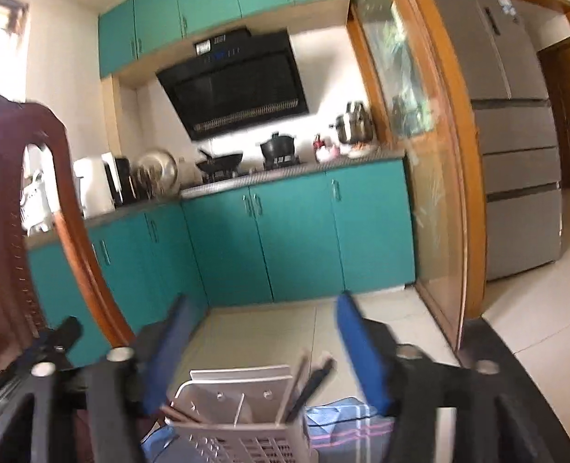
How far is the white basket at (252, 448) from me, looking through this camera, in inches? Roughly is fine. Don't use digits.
nine inches

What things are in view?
Teal cabinets, a range hood, a stove with pans, a grey fridge, a basket, a wooden chair and a patterned cloth are in view.

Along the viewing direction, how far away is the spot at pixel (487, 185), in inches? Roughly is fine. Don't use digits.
forty-seven inches

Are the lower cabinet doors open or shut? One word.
Shut

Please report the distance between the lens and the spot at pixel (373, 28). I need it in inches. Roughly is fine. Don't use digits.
forty-nine inches

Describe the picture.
A gripper points at a light-coloured basket holding long items, with a kitchen of teal cabinets and a dark range hood in the background.

